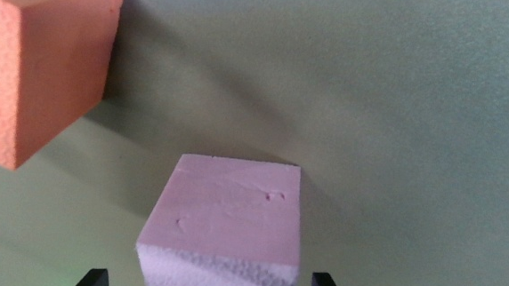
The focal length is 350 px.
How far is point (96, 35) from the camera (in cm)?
13.1
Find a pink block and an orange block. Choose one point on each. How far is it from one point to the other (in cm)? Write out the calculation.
Pink block: pixel (226, 209), depth: about 14.4 cm
Orange block: pixel (20, 49), depth: about 9.2 cm
Gap across the image: about 7.5 cm
Depth gap = 14.4 - 9.2 = 5.2 cm
Distance = sqrt(gap across the image^2 + depth gap^2) = sqrt(7.5^2 + 5.2^2) = 9.1 cm
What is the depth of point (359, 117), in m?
0.15
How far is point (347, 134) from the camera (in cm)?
15.6
